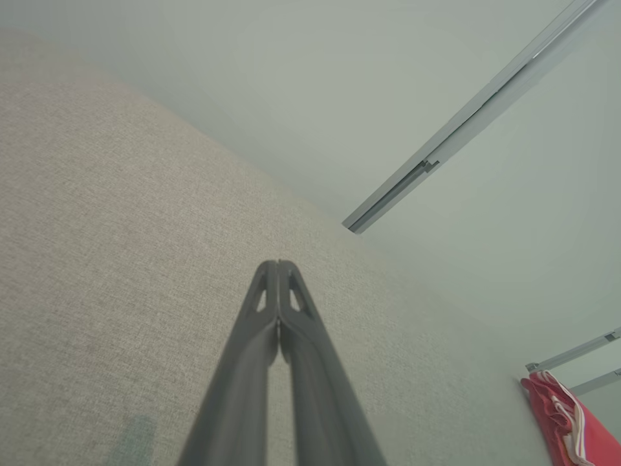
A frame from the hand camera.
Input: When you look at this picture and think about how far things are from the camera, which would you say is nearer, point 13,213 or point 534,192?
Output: point 13,213
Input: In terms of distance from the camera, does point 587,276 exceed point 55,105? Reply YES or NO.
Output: YES
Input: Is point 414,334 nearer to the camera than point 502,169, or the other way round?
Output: point 414,334
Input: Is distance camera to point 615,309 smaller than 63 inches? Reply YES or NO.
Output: YES
